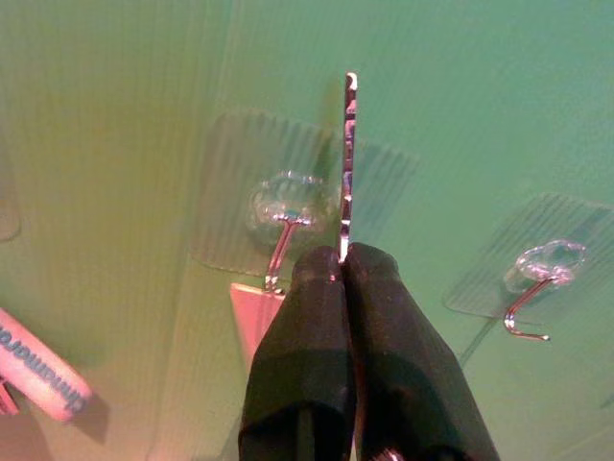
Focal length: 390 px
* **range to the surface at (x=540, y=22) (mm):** 90
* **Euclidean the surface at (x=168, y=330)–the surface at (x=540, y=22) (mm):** 150
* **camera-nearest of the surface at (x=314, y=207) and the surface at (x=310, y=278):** surface at (x=310, y=278)
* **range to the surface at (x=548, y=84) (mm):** 99
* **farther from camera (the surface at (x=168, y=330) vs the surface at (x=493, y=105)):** surface at (x=168, y=330)
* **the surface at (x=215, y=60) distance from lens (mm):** 88
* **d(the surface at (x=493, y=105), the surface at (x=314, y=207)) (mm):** 56
